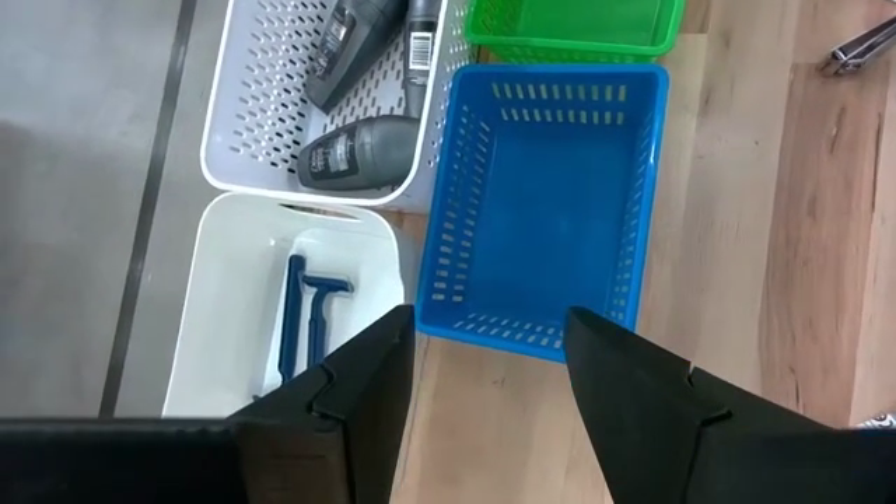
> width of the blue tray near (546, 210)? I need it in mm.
111mm.
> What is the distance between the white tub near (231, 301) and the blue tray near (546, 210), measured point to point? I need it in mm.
217mm.
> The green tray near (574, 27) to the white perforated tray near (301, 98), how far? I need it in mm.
201mm.
